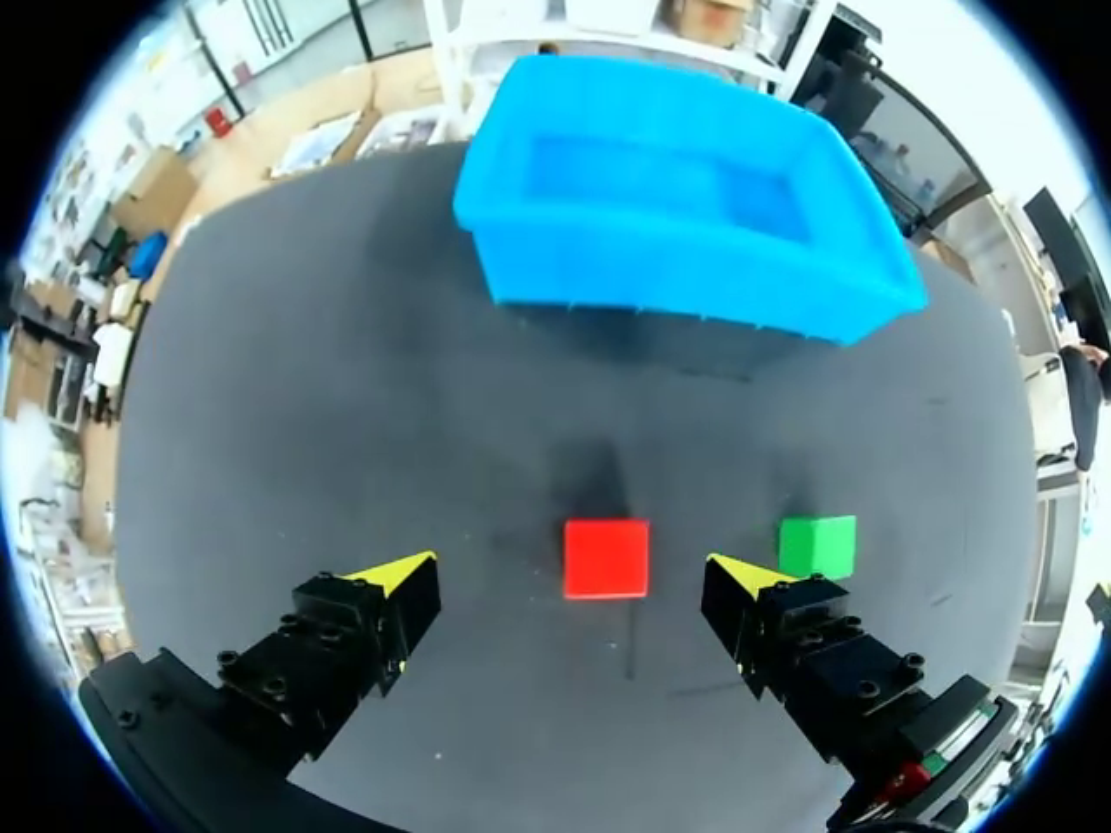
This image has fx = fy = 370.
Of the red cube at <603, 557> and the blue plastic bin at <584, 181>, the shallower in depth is the red cube.
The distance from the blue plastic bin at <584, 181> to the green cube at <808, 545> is 238mm.
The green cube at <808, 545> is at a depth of 133mm.
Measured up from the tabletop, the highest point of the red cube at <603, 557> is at 28mm.
